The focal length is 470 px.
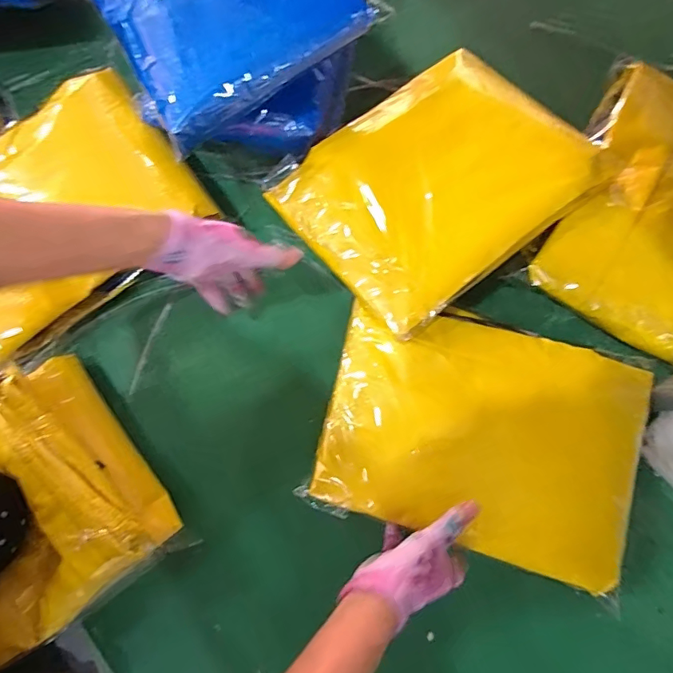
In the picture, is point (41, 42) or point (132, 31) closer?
point (132, 31)

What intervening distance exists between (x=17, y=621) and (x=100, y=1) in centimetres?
65.6

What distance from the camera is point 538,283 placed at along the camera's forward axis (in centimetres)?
52.9

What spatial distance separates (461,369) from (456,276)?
0.097 meters

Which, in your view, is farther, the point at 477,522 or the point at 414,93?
the point at 414,93

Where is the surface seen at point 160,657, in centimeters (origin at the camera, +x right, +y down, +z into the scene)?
(-18.5, 33.8, 50.0)

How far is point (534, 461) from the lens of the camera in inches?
18.30

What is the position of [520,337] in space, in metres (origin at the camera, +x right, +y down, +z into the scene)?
(0.197, 0.001, 0.504)

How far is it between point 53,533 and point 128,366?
19.2cm

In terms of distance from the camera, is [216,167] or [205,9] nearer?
[205,9]

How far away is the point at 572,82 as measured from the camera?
2.203ft

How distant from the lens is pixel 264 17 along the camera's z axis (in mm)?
474

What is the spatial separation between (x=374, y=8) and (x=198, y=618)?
0.671 m

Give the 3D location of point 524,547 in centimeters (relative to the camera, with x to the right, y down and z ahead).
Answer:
(18.7, 20.9, 47.1)

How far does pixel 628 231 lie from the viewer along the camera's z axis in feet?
1.697

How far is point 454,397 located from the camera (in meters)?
0.478

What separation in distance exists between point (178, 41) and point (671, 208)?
0.560 m

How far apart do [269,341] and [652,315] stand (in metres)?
0.433

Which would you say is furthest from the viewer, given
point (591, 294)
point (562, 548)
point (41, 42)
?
point (41, 42)

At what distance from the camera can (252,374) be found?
557mm

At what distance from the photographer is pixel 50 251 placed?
335 millimetres

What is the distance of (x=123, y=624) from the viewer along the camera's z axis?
1.645ft

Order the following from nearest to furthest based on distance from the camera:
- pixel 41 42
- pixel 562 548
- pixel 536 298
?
1. pixel 562 548
2. pixel 536 298
3. pixel 41 42
